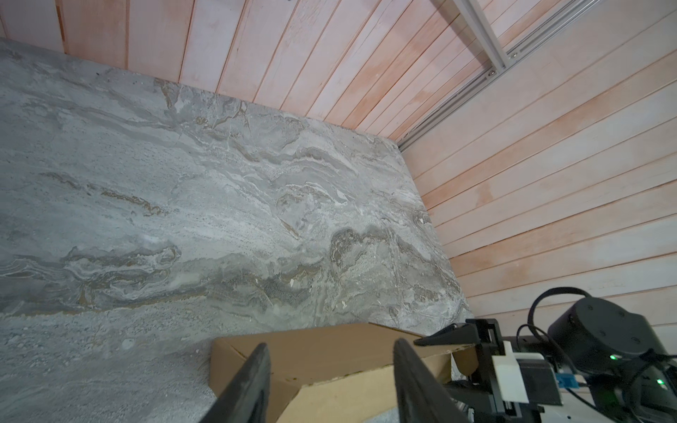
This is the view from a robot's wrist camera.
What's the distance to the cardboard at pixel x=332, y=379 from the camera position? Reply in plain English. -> The camera is 17.5 cm from the cardboard at pixel x=332, y=379.
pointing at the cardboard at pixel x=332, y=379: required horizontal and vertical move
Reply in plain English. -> I'd say 0.2 cm right and 9.0 cm down.
